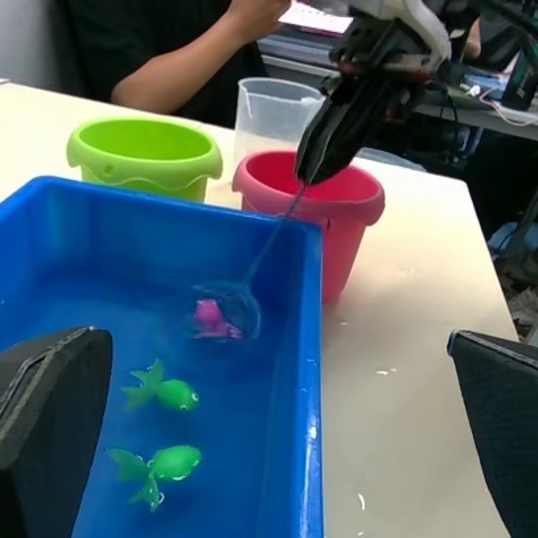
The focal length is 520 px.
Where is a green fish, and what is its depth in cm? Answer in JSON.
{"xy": [172, 463], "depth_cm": 22.9}
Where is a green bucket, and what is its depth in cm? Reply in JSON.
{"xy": [181, 165], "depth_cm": 37.2}
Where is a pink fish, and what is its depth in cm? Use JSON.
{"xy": [210, 320], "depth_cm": 33.6}
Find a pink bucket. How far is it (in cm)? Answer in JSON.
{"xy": [345, 204], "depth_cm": 34.2}
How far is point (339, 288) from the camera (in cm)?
39.3
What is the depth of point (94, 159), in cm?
36.6
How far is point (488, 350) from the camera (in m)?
0.083
